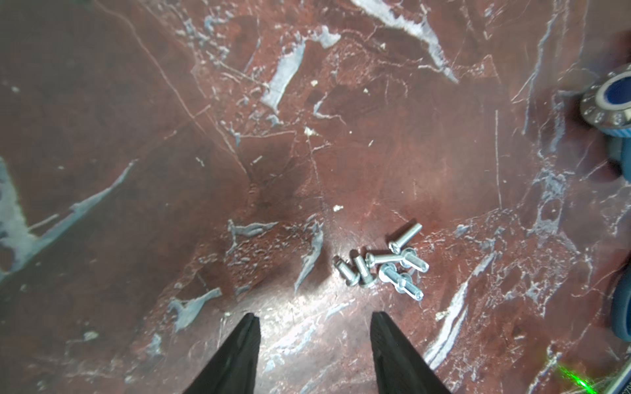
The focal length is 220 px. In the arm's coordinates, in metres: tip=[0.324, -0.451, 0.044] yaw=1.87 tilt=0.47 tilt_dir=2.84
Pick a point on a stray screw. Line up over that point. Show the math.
Stray screw: at (369, 279)
Going straight down, the gripper lands at: (302, 292)
Gap right in the image ≈ 0.036 m
Gap up in the image ≈ 0.005 m
Image right, in the arm's axes = (cos(yaw), sin(yaw)) = (cos(1.87), sin(1.87)) = (-0.295, 0.956)
Image up, in the arm's axes = (-sin(yaw), cos(yaw)) = (-0.956, -0.295)
Move = gap right * image right + gap up * image up = 0.036 * (-0.295, 0.956) + 0.005 * (-0.956, -0.295) = (-0.015, 0.033) m
New position = tip + move = (0.324, -0.451) + (-0.015, 0.033) = (0.309, -0.418) m
Distance to move = sqrt((-0.015)^2 + 0.033^2) = 0.036 m
Lined up to begin with (within 0.02 m)? 0.036 >= 0.02, so no
